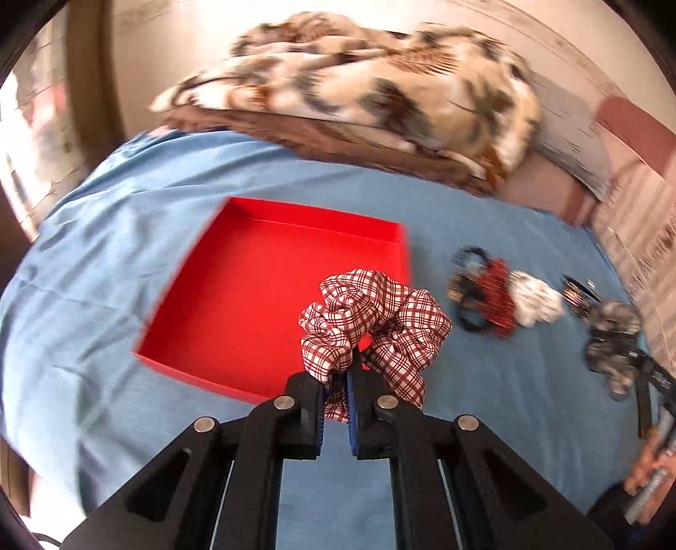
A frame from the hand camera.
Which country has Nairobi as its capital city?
Kenya
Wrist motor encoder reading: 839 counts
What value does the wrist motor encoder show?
The wrist motor encoder shows 839 counts.
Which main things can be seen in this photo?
A black gripper, several scrunchies and hair ties, a red tray, a blue sheet and a patterned blanket are in view.
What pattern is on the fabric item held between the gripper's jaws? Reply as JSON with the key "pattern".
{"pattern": "checked"}
Find the difference in distance from the camera, the dark red dotted scrunchie at 496,298 versus the red-and-white checked fabric scrunchie at 374,323.
0.132 m, approximately.
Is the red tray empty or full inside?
Empty
Tell me the distance between the camera and the shallow square red cardboard tray at 236,236.
About 0.310 m from the camera.
